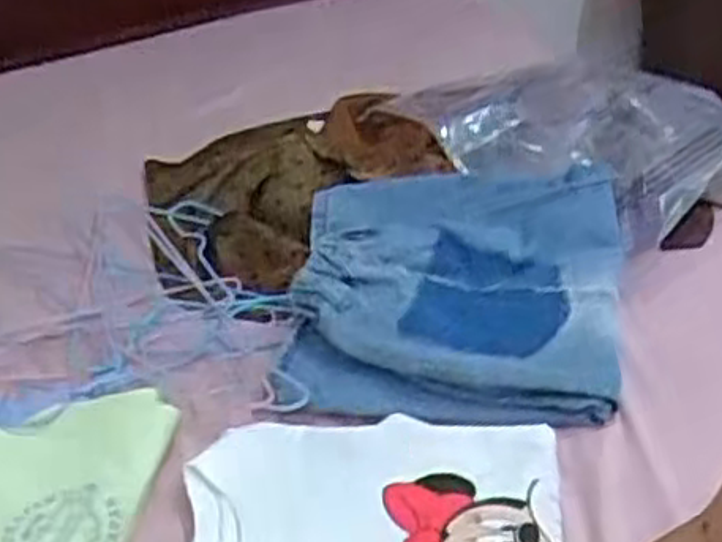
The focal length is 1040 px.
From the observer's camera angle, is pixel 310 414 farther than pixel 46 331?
No

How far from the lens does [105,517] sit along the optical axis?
0.720 meters

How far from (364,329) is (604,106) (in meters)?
0.356

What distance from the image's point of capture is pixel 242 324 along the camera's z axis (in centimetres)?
91.9

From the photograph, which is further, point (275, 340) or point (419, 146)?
point (419, 146)

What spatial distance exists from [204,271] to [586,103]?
0.400m

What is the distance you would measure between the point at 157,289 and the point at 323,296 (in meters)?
0.205

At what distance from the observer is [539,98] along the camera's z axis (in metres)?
1.010

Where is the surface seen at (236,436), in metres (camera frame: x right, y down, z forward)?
(-0.092, 0.123, 0.776)

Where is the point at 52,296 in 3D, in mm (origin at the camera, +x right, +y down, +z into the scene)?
(-272, 23, 950)

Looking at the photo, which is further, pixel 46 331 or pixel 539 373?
pixel 46 331

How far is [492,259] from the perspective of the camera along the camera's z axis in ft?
2.859

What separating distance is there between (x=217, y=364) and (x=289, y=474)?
0.165 metres

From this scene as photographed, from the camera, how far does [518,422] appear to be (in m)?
0.756

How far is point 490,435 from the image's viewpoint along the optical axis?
749mm

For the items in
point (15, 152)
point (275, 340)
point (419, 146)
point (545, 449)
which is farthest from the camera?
point (15, 152)

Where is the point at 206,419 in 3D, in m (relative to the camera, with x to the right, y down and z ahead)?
(-0.125, 0.121, 0.858)

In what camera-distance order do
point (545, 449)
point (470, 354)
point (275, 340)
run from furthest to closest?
point (275, 340)
point (470, 354)
point (545, 449)

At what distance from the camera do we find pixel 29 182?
52.79 inches

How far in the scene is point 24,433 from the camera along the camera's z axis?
0.777 meters

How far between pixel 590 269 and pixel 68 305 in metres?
0.459

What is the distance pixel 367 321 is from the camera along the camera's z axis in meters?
0.829

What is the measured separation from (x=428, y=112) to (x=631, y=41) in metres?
0.720
